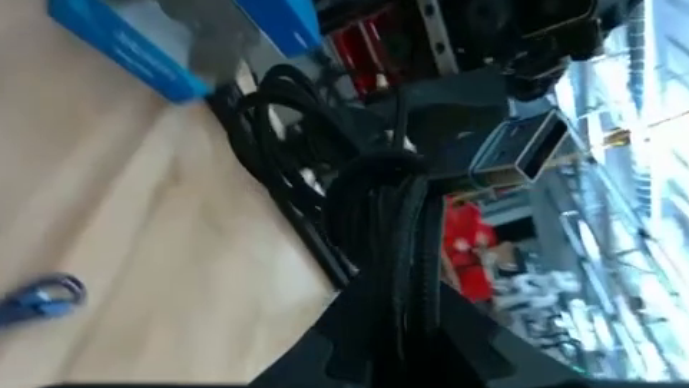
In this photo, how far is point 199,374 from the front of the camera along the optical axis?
0.419 m

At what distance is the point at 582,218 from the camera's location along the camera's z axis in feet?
16.236

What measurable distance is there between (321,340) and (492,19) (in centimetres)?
22.3

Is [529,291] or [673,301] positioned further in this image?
[673,301]

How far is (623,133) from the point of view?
4.590 m

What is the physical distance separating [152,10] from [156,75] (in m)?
0.074

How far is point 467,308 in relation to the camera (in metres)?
0.082

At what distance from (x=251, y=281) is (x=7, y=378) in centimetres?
30.2

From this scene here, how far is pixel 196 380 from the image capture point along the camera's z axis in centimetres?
41.3

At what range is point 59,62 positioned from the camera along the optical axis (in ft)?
1.263

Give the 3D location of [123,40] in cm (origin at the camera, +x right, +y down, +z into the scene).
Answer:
(-20.3, -14.1, 42.9)

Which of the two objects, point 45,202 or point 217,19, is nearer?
point 45,202

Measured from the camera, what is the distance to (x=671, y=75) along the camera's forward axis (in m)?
4.015

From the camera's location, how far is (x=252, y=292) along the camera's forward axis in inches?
21.68

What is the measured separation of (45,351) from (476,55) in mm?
319

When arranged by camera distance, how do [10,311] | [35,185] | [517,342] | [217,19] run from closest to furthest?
[517,342] < [10,311] < [35,185] < [217,19]

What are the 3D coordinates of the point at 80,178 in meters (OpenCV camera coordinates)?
(-0.208, -0.012, 0.365)

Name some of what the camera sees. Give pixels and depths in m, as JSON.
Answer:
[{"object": "blue container", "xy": [174, 13], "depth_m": 0.426}]
